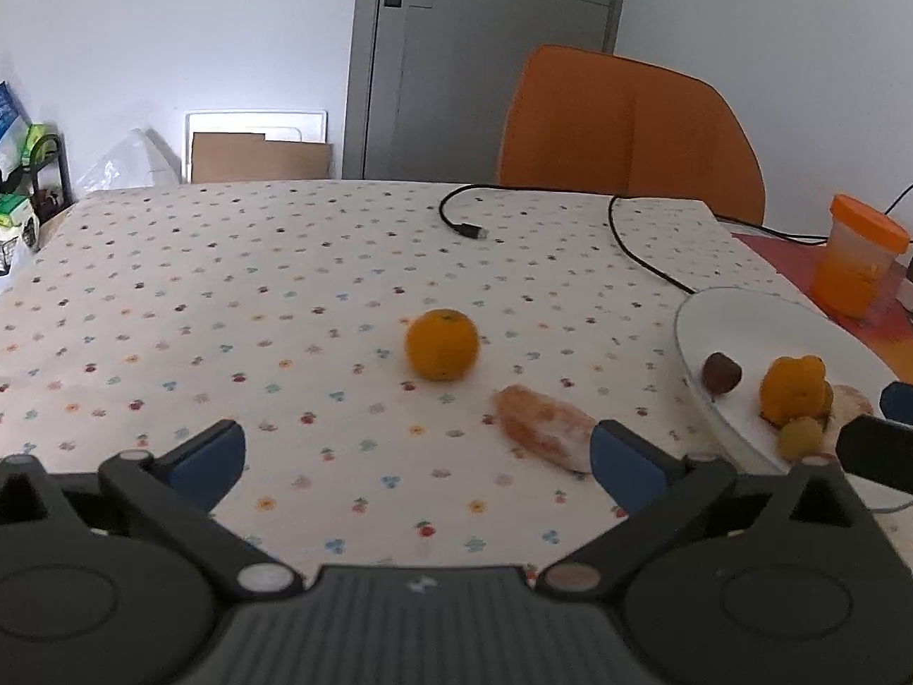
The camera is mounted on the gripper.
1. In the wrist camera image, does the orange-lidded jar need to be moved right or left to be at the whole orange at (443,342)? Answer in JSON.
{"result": "left"}
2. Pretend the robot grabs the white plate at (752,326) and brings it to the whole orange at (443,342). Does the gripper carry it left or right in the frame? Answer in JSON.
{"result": "left"}
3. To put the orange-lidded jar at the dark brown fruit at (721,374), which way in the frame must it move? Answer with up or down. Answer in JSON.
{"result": "down"}
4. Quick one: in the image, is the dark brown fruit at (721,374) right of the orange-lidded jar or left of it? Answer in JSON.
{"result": "left"}
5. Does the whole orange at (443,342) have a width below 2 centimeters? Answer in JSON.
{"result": false}
